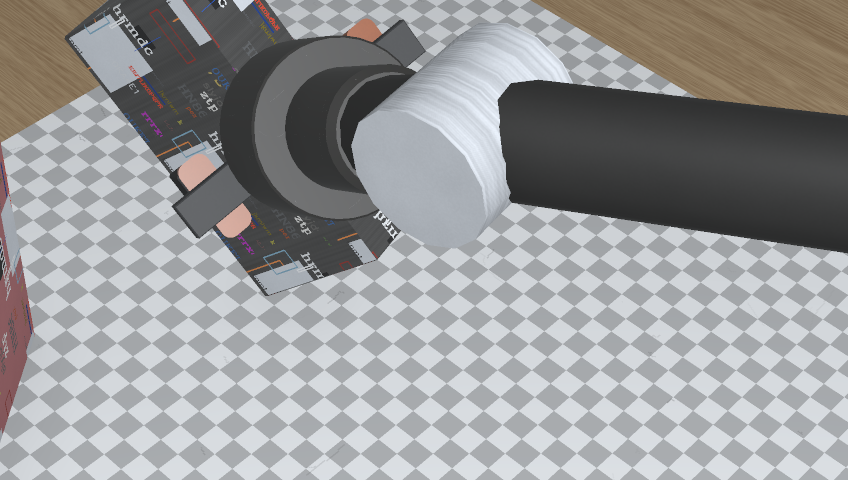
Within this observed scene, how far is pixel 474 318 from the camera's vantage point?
867 mm

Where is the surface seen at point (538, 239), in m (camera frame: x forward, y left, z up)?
(0.909, -0.062, 0.000)

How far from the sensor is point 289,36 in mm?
779

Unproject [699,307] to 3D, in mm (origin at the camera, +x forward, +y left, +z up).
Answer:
(880, -144, -35)

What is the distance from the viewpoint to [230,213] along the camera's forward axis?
0.714 meters

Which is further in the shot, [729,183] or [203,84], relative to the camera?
[203,84]

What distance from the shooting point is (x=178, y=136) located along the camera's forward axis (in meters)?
0.800

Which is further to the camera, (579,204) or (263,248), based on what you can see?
(263,248)

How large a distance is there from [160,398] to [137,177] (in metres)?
0.158

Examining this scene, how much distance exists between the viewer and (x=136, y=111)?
0.804 metres

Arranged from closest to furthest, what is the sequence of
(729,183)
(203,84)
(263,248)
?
(729,183), (203,84), (263,248)

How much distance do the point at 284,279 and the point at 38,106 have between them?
156.1 centimetres

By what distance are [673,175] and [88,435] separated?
1.296 feet

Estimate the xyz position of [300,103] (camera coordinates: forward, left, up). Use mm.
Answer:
(649, 48, 53)

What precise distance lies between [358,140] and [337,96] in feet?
0.238

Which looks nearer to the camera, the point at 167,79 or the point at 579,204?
the point at 579,204

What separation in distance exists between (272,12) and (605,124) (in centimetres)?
29.5

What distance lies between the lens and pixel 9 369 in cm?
80.1

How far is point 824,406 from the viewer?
837 millimetres

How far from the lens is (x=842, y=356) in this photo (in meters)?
0.861

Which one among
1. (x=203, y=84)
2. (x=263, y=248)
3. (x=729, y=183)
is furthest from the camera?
(x=263, y=248)

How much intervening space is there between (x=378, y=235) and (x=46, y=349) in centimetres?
18.3

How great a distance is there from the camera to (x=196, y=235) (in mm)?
704
